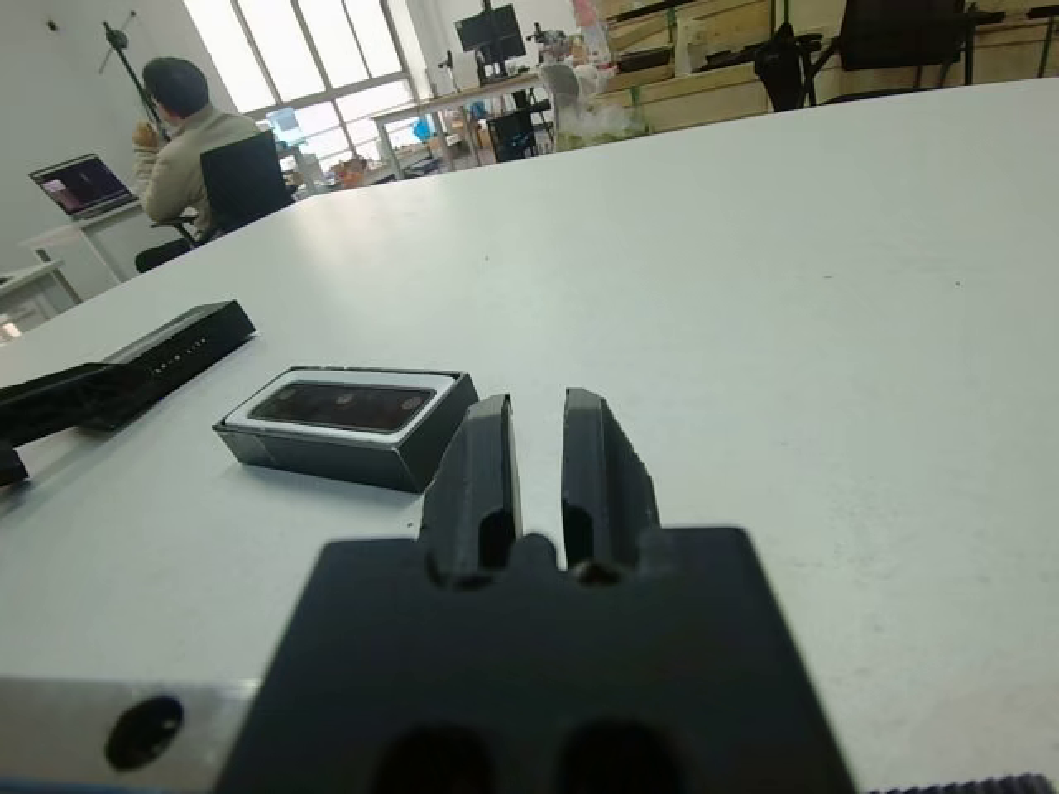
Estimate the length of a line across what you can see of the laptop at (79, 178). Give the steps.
Physical size ≈ 25.8 cm
Edges: (73, 159), (91, 215)
Apparent size = sqrt((91 - 73)^2 + (215 - 159)^2) = 59 px
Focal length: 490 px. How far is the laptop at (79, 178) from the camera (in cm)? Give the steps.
Depth = focal length * physical size / apparent size = 490 * 25.8 / 59 = 214.3 cm
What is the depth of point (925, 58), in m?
1.786
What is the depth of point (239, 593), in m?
0.160
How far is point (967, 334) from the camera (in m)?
0.174
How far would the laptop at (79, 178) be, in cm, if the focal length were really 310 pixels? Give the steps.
Depth = focal length * physical size / apparent size = 310 * 25.8 / 59 = 135.6 cm
